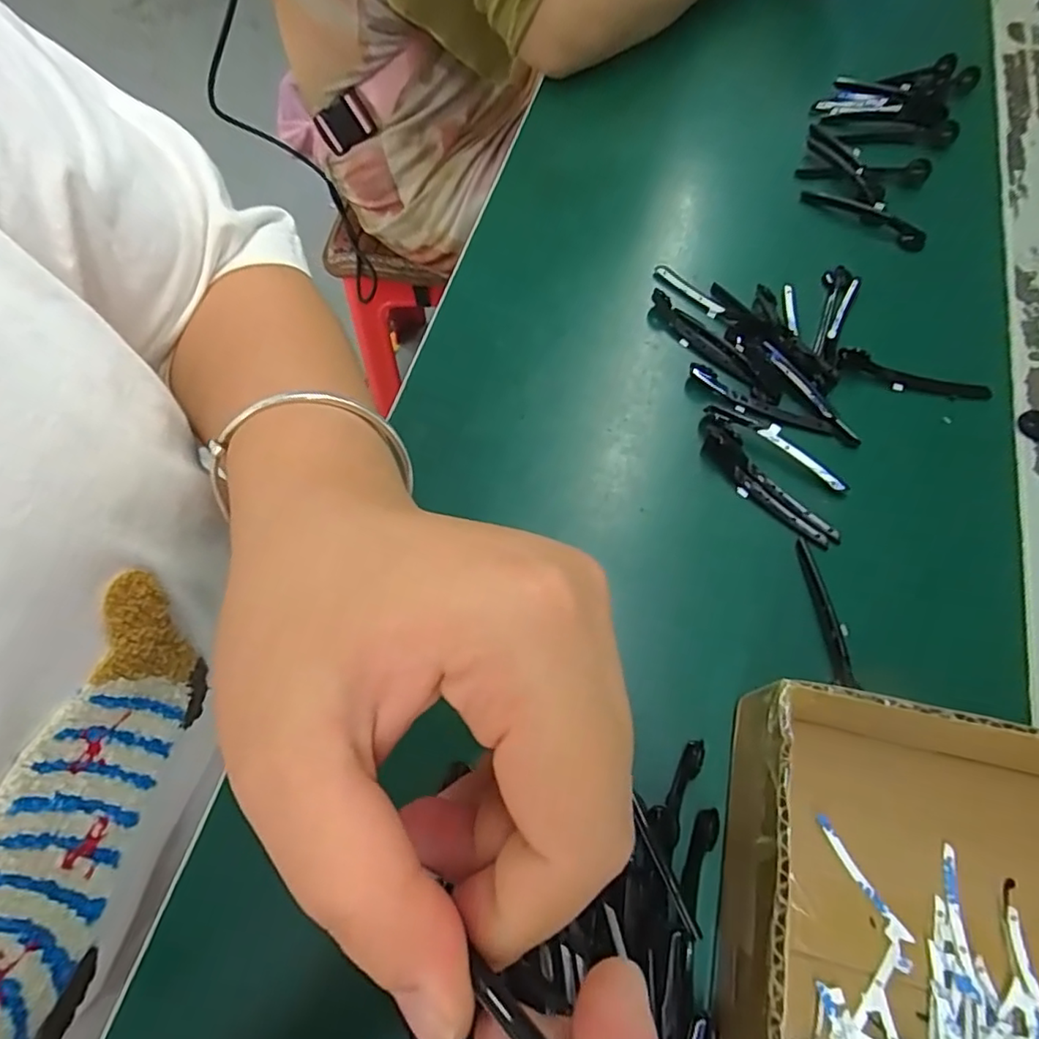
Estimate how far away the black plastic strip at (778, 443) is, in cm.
27.6
